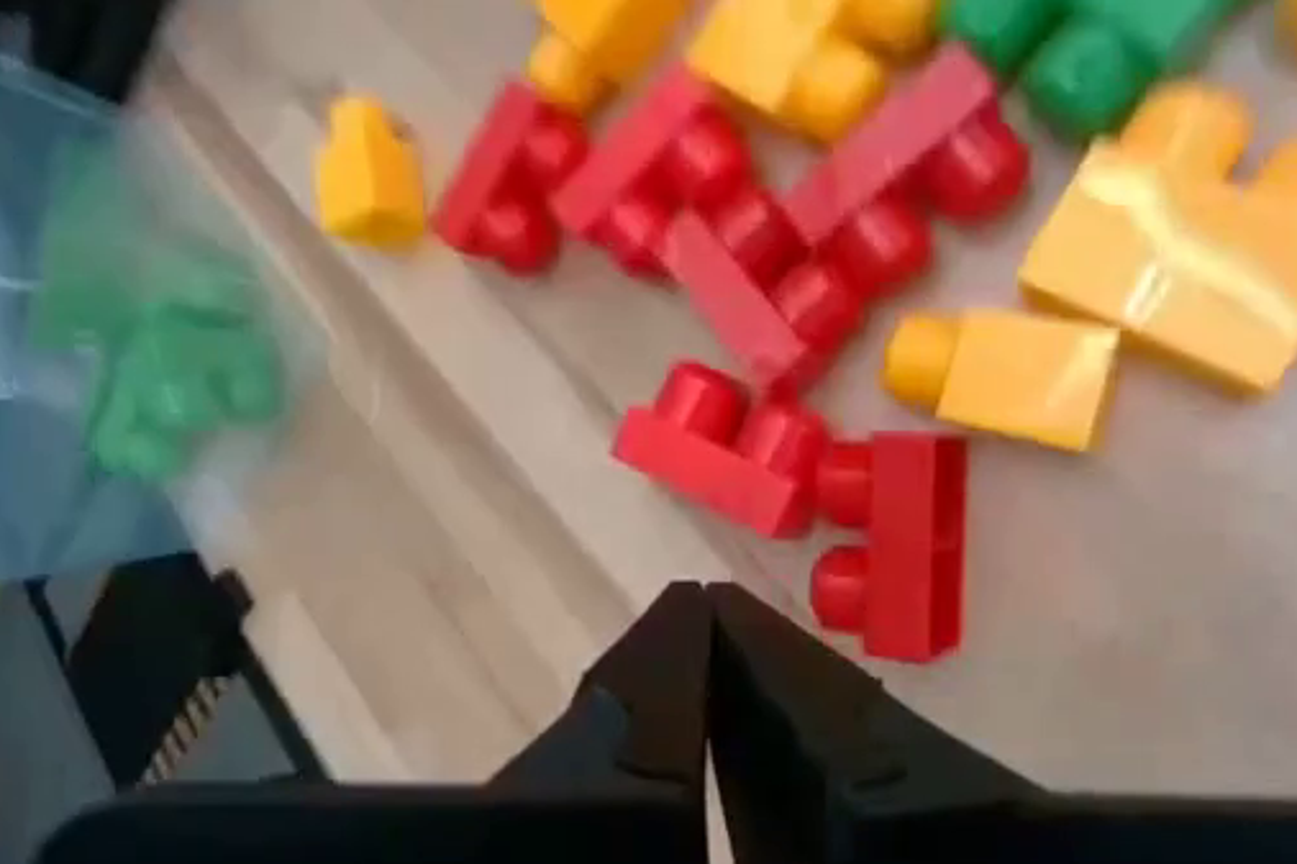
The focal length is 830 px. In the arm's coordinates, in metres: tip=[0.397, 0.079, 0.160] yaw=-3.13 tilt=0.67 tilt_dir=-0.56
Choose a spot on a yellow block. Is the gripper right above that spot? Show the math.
Yellow block: pixel (1211, 265)
Spot straight below the gripper: (961, 524)
Error right in the image ≈ 0.058 m
Error up in the image ≈ 0.064 m
Image right, in the arm's axes = (cos(yaw), sin(yaw)) = (cos(-3.13), sin(-3.13)) = (-1.000, -0.012)
Image up, in the arm's axes = (-sin(yaw), cos(yaw)) = (0.012, -1.000)
Move = error right × image right + error up × image up = 0.058 × (-1.000, -0.012) + 0.064 × (0.012, -1.000) = (-0.057, -0.065) m
Target = tip + move = (0.397, 0.079) + (-0.057, -0.065) = (0.340, 0.014) m
Length of the move = √((-0.057)² + (-0.065)²) = 0.086 m
Lined up (within 0.02 m)? 0.086 ≥ 0.02, so no
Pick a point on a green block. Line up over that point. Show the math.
Green block: pixel (1085, 78)
Spot straight below the gripper: (961, 524)
Error right in the image ≈ 0.030 m
Error up in the image ≈ 0.117 m
Image right, in the arm's axes = (cos(yaw), sin(yaw)) = (cos(-3.13), sin(-3.13)) = (-1.000, -0.012)
Image up, in the arm's axes = (-sin(yaw), cos(yaw)) = (0.012, -1.000)
Move = error right × image right + error up × image up = 0.030 × (-1.000, -0.012) + 0.117 × (0.012, -1.000) = (-0.029, -0.117) m
Target = tip + move = (0.397, 0.079) + (-0.029, -0.117) = (0.368, -0.038) m
Length of the move = √((-0.029)² + (-0.117)²) = 0.121 m
Lined up already (within 0.02 m)? 0.121 ≥ 0.02, so no
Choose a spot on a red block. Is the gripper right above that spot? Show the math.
Red block: pixel (734, 457)
Spot straight below the gripper: (961, 524)
Error right in the image ≈ -0.062 m
Error up in the image ≈ 0.019 m
Image right, in the arm's axes = (cos(yaw), sin(yaw)) = (cos(-3.13), sin(-3.13)) = (-1.000, -0.012)
Image up, in the arm's axes = (-sin(yaw), cos(yaw)) = (0.012, -1.000)
Move = error right × image right + error up × image up = -0.062 × (-1.000, -0.012) + 0.019 × (0.012, -1.000) = (0.062, -0.018) m
Target = tip + move = (0.397, 0.079) + (0.062, -0.018) = (0.459, 0.061) m
Length of the move = √(0.062² + (-0.018)²) = 0.065 m
Lined up (within 0.02 m)? 0.065 ≥ 0.02, so no
